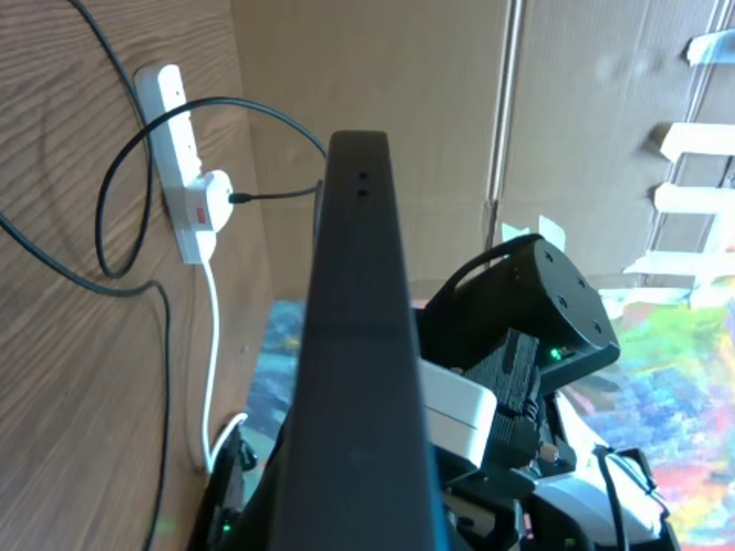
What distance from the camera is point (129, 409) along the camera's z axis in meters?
0.407

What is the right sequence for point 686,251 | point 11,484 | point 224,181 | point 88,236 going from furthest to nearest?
point 686,251 > point 224,181 > point 88,236 > point 11,484

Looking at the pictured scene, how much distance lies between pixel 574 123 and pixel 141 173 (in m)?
0.718

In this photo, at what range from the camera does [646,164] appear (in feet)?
2.989

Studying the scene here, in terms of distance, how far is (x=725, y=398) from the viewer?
122.0 centimetres

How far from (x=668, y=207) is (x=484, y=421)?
0.972m

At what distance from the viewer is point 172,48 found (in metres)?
0.522

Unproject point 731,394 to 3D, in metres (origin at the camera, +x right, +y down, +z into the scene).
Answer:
(0.834, 0.274, 1.214)

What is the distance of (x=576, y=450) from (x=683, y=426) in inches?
45.17

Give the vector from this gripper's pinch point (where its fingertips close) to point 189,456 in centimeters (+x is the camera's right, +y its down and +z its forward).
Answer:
(-19.0, 16.8, 44.3)

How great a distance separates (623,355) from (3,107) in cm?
120.6

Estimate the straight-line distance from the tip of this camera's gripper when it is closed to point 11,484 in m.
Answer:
0.275

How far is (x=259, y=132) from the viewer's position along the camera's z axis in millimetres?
867

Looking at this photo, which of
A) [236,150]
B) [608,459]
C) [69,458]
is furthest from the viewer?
[236,150]

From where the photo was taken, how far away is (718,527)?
4.800 feet

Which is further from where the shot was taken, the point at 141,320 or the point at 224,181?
the point at 224,181

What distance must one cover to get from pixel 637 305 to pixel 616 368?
17.5cm

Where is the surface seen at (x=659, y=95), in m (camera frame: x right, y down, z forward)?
(0.473, -0.294, 0.849)

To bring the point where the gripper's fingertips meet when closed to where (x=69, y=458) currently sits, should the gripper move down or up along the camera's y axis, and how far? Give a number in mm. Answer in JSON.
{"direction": "down", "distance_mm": 92}

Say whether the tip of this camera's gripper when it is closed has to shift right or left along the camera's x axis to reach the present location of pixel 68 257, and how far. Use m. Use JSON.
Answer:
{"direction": "left", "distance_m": 0.199}

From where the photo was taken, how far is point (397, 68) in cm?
81.0

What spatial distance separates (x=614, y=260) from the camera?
1.016 metres

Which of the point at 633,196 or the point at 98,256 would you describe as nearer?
the point at 98,256

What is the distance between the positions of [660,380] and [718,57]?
0.698m

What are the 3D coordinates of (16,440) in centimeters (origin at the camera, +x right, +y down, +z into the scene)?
(-20.5, 9.6, 27.1)

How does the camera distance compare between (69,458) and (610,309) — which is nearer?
(69,458)

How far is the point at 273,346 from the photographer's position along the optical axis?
1101mm
